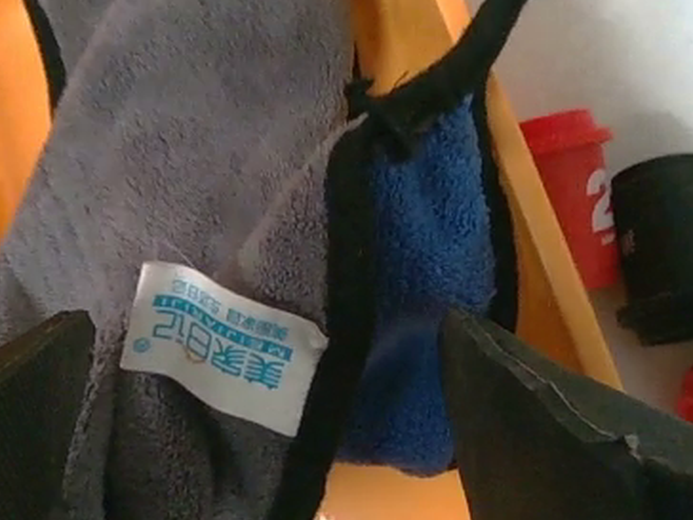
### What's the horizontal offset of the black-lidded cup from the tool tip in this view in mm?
104 right

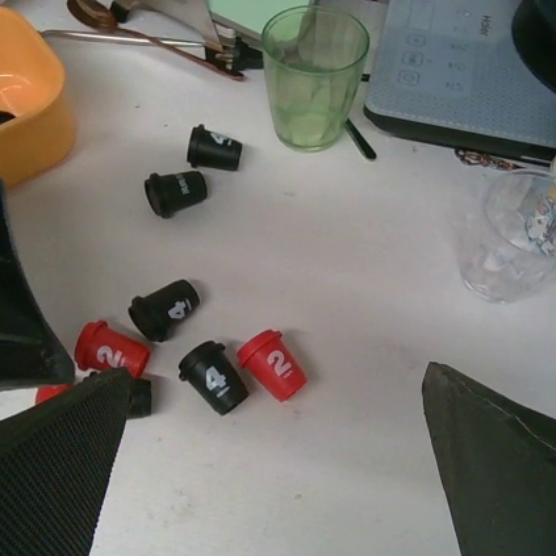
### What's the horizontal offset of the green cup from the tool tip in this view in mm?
38 right

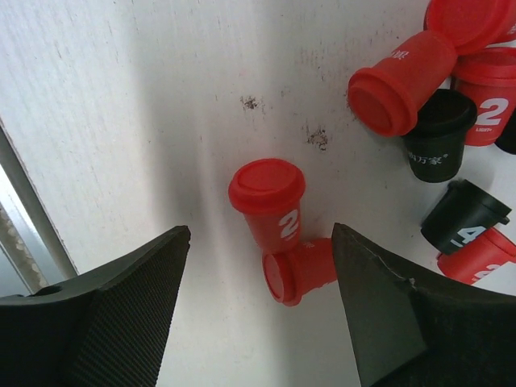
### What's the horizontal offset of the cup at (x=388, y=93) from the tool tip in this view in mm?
59 right

